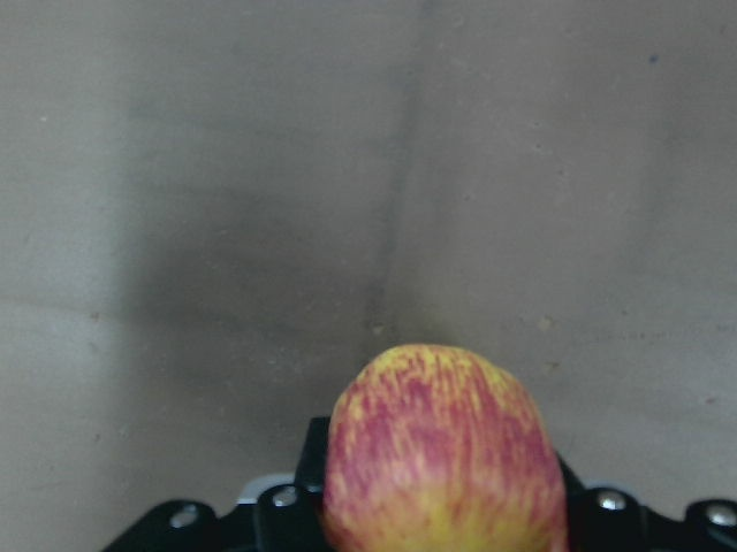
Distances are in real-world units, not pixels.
Between the spot at pixel (x=153, y=340) and the spot at pixel (x=226, y=508), the distance is 59 millimetres.
The spot at pixel (x=699, y=109) appears at a camera distance of 141 millimetres.
From the look of it, the spot at pixel (x=217, y=319) is 159 millimetres from the camera.
Measured from the camera, the spot at pixel (x=226, y=508) is 170 millimetres away.
The spot at pixel (x=192, y=519) and the spot at pixel (x=223, y=163) differ in depth, and the closer of them is the spot at pixel (x=192, y=519).
